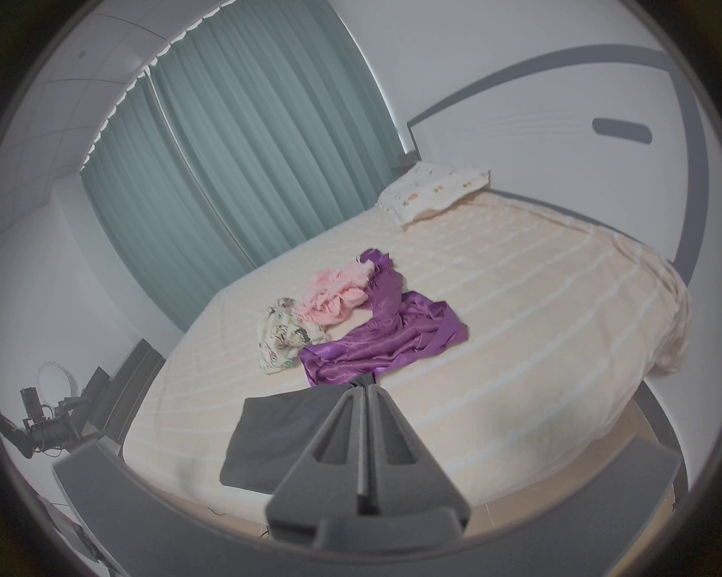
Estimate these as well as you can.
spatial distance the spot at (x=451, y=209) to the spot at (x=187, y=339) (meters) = 1.61
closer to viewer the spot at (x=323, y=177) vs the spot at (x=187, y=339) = spot at (x=187, y=339)
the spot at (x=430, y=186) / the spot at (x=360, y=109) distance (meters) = 1.11
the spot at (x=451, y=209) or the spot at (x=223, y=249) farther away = spot at (x=223, y=249)
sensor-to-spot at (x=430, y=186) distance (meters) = 0.76
